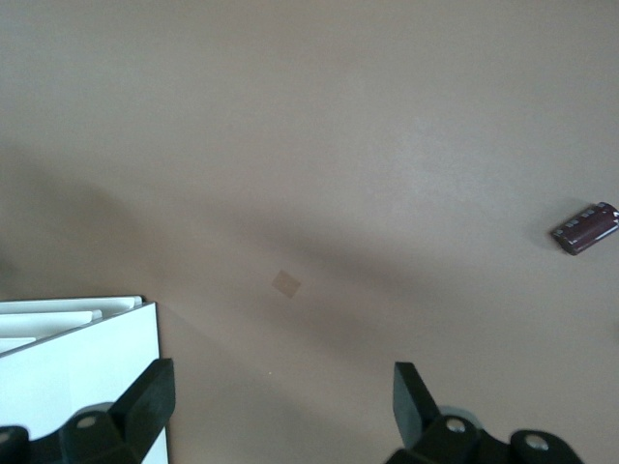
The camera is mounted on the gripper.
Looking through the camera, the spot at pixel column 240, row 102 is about 18 inches away.
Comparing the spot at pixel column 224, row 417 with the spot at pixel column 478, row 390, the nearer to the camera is the spot at pixel column 478, row 390.
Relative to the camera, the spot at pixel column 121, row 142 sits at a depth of 19 inches.
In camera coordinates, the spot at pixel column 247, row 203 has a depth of 18 inches.
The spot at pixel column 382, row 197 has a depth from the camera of 16 inches.
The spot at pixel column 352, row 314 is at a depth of 17 inches.
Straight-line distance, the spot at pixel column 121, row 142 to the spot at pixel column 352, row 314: 15 inches.
